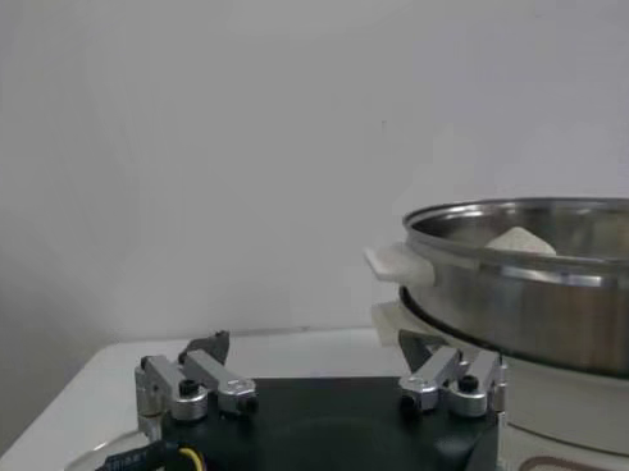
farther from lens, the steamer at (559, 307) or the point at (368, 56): the point at (368, 56)
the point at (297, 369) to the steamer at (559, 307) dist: 37.4 cm
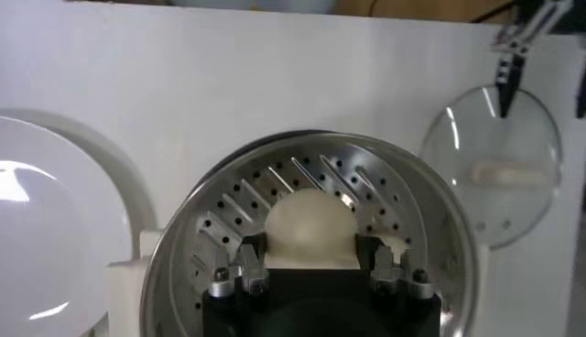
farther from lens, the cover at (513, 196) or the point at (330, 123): the cover at (513, 196)
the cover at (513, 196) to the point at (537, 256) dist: 14.1 cm
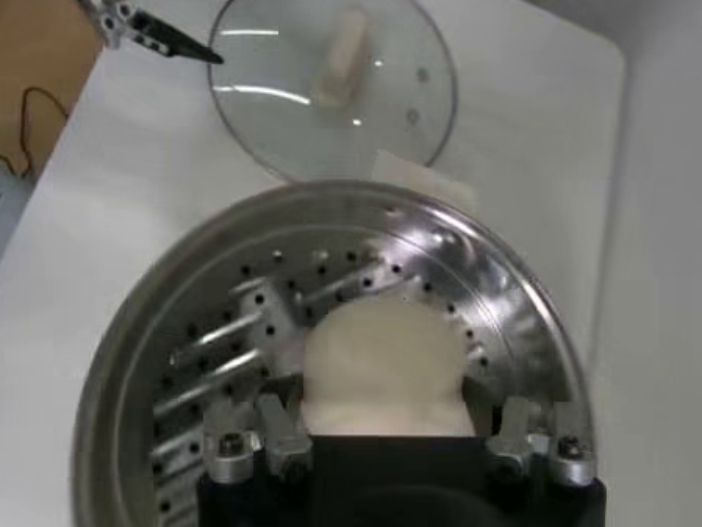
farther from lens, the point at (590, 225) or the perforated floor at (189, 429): the point at (590, 225)
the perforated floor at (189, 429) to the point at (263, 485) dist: 20.5 cm
